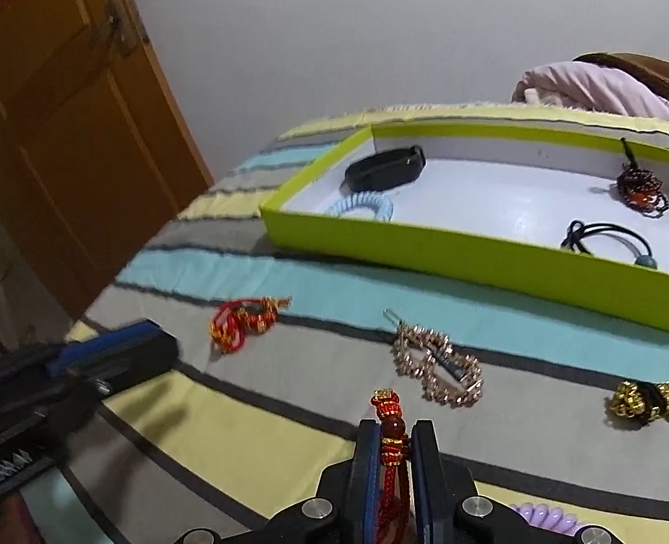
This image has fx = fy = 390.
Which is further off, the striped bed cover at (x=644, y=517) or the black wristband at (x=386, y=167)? the black wristband
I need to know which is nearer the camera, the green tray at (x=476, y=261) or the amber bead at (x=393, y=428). the amber bead
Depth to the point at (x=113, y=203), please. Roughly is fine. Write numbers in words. forty-five inches
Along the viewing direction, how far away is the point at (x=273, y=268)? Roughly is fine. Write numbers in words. ten inches
